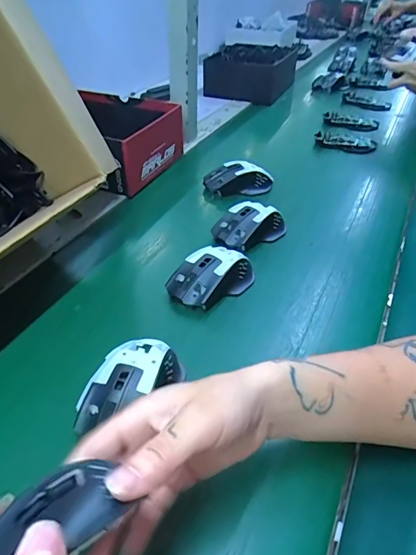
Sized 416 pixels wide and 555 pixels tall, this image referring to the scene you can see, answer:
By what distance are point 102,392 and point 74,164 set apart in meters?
0.255

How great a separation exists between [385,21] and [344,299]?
166.0 cm

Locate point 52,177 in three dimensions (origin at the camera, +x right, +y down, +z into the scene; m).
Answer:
(-0.181, -0.115, 0.485)

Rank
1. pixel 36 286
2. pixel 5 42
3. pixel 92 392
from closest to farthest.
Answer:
1. pixel 92 392
2. pixel 5 42
3. pixel 36 286

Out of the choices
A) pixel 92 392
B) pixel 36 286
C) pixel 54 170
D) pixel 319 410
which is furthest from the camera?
pixel 36 286

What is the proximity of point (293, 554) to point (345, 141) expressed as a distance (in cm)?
72.3

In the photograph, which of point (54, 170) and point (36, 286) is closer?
point (54, 170)

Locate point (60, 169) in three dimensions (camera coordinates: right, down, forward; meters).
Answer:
(-0.166, -0.122, 0.471)

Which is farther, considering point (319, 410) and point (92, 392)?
point (92, 392)

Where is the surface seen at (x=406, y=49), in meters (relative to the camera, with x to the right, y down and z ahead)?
(0.401, -0.461, 0.843)

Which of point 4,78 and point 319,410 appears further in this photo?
point 4,78

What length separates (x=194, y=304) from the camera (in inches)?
17.66

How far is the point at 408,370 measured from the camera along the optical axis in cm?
30.4

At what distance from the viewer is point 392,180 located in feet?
2.759

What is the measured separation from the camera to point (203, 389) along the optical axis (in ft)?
0.836

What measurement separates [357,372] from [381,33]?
1.768m

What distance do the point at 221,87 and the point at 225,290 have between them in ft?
2.399

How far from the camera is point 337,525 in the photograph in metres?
0.300

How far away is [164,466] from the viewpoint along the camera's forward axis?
0.208 m

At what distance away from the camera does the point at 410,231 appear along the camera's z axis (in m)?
0.579

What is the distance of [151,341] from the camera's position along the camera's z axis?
0.410 metres

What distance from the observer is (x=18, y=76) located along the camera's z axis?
1.395 feet

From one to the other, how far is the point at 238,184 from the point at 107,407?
1.389 ft
